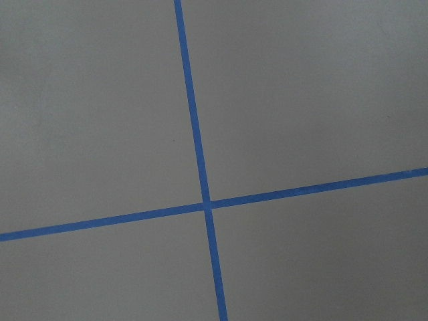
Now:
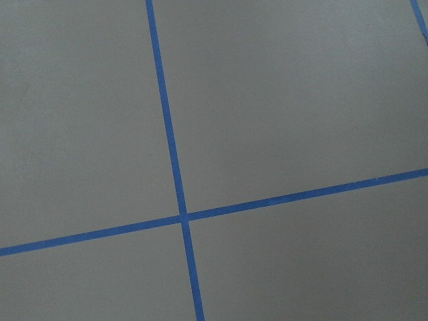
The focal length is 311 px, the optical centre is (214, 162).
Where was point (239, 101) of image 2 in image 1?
[266, 87]
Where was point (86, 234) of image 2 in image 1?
[108, 219]
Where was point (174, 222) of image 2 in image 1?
[197, 209]
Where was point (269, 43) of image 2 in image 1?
[299, 27]
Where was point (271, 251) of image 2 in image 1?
[296, 242]
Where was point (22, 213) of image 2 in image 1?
[44, 196]
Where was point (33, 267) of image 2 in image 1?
[55, 250]
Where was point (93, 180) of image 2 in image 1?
[115, 164]
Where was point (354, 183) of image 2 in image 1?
[385, 175]
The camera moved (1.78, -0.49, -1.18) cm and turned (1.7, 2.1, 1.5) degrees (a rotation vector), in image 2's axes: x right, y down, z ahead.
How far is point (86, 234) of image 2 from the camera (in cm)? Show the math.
Same point in image 1: (108, 219)
Lens distortion: small
With the camera's turn undone = (108, 219) rotated by (-1.7, -2.1, -1.5) degrees = (96, 232)
Disparity in x = 96 - 86 = 10 px
Pixels from centre = 96 - 214 = -118 px
Depth = (focal length × move right - pixels from centre × move ahead) / disparity = (311 × 1.78 - (-118) × (-1.18)) / 10 = (553.58 - 139.24) / 10 = 414.34 / 10 = 41.4 cm
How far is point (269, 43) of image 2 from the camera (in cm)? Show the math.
Same point in image 1: (299, 27)
Lens distortion: small
With the camera's turn undone = (299, 27) rotated by (-1.7, -2.1, -1.5) degrees = (283, 37)
Disparity in x = 283 - 269 = 14 px
Pixels from centre = 283 - 214 = 69 px
Depth = (focal length × move right - pixels from centre × move ahead) / disparity = (311 × 1.78 - 69 × (-1.18)) / 14 = (553.58 - (-81.42)) / 14 = 635 / 14 = 45.4 cm
